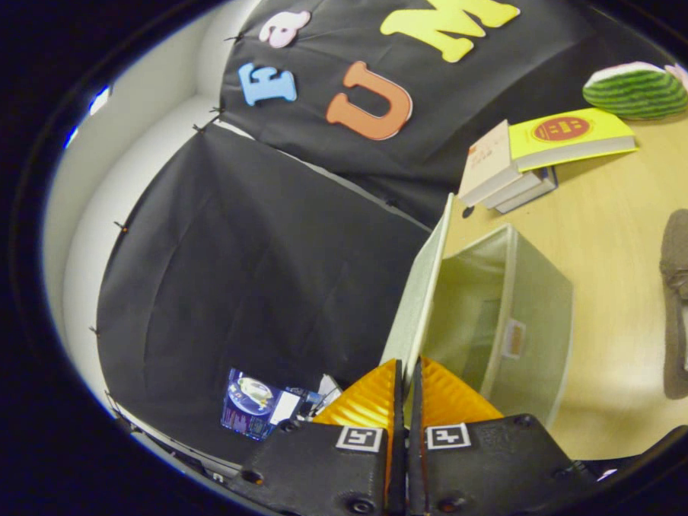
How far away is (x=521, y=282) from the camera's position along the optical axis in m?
0.21

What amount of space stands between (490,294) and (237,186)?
1.12 metres

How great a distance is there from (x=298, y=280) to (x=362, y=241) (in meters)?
0.35

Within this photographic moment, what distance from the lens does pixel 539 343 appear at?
0.620 feet

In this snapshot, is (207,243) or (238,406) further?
(207,243)

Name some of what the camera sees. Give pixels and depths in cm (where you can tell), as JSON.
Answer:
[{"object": "watermelon toy", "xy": [634, 92]}, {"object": "wooden worktop", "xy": [611, 238], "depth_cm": 20.3}]

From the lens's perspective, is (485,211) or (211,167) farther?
(211,167)

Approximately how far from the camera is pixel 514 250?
220 millimetres

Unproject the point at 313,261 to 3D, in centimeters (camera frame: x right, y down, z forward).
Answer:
(-13.7, 1.7, 109.1)

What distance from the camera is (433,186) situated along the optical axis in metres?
0.94

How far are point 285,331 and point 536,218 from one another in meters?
1.04

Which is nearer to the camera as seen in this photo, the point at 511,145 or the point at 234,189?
the point at 511,145

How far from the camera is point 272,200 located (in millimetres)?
1079

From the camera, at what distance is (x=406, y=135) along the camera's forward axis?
2.493ft

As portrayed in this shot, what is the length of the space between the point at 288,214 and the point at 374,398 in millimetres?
1069

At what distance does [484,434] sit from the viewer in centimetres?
4.9

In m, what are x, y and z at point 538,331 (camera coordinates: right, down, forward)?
(0.200, 0.092, 0.194)

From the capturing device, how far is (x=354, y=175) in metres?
1.10
